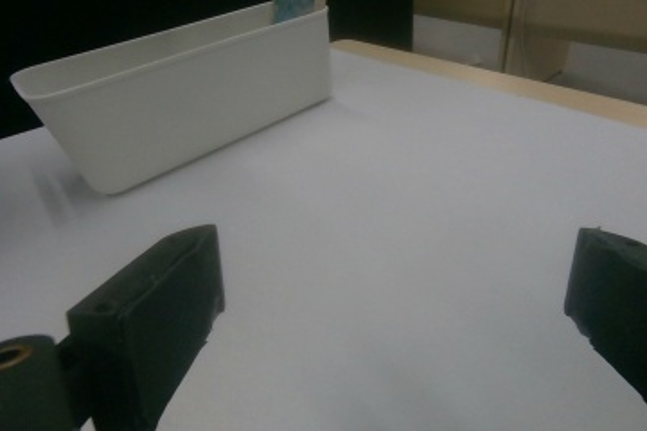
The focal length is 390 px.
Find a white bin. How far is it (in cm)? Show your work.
Position in the image: (193, 88)
Endpoints: (52, 136), (329, 60)
Size in the image = sqrt((329 - 52)^2 + (136 - 60)^2) = 287 px
Real size: about 25.8 cm
Distance = focal length * real size / size in the image = 390 * 25.8 / 287 = 35.1 cm
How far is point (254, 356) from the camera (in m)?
0.208
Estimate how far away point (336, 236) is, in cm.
27.4
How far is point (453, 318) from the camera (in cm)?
21.5
